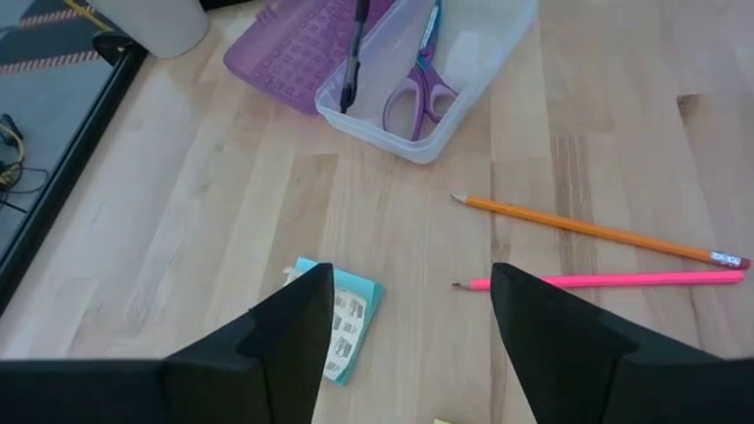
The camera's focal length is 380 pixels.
the scissors sideways distance from gripper: 2.9cm right
end effector to the scissors axial: 28.8cm
